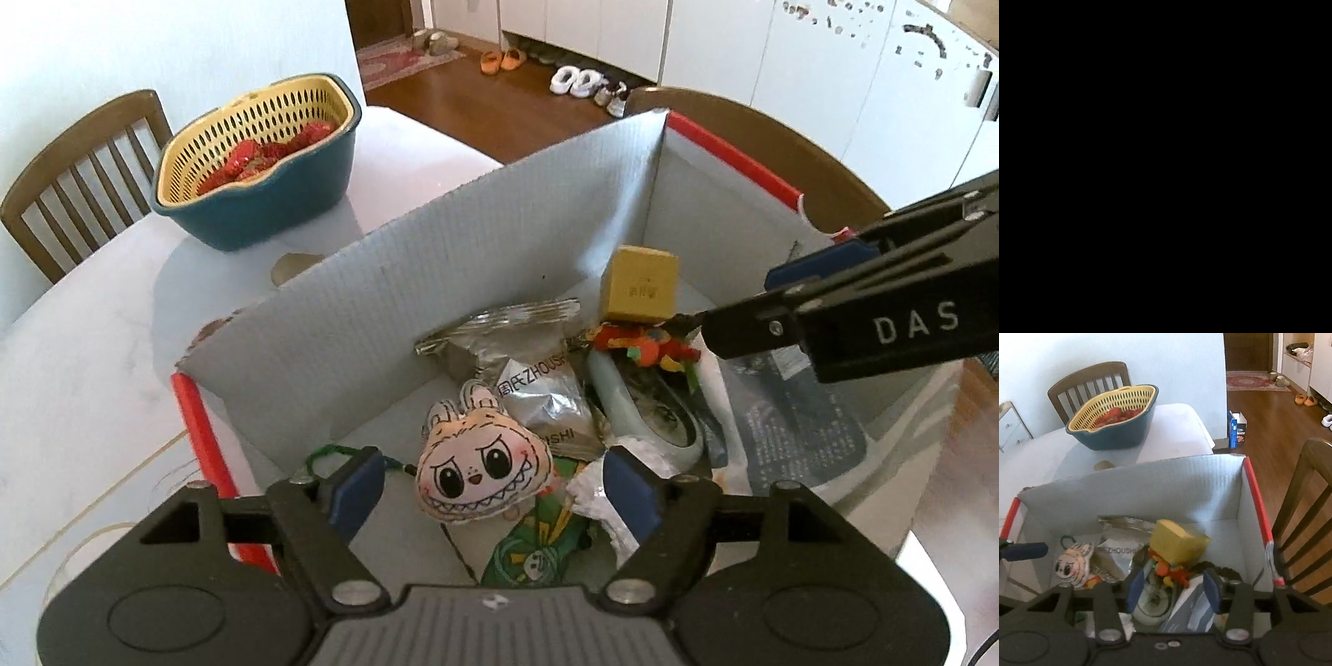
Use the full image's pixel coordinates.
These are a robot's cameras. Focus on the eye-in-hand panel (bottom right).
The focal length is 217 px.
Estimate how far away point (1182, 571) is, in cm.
20.5
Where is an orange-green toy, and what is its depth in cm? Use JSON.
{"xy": [1174, 571], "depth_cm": 20.1}
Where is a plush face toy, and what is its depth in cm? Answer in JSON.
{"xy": [1074, 565], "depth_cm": 19.4}
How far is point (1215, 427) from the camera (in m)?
1.243
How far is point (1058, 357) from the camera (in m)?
0.733
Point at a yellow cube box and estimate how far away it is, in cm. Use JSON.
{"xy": [1176, 542], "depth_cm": 18.6}
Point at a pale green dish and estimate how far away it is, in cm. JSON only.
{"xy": [1154, 603], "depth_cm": 20.1}
